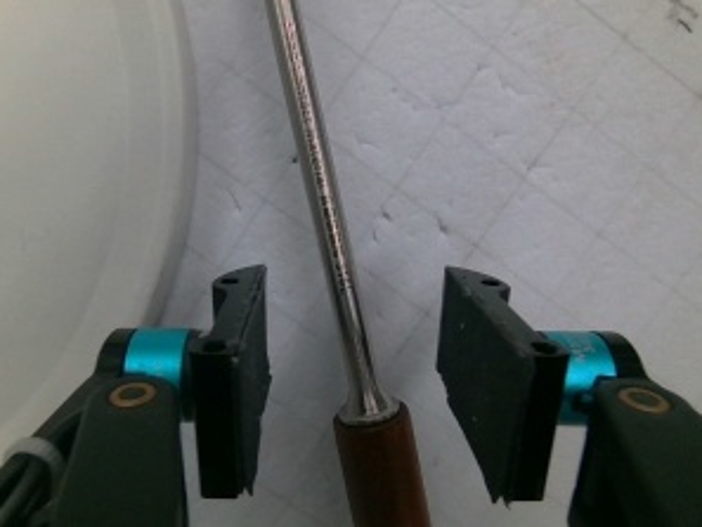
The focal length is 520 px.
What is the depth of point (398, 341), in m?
0.12
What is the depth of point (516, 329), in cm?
7.4
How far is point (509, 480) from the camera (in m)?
0.07
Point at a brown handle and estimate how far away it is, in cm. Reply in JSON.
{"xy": [379, 462], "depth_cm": 10.8}
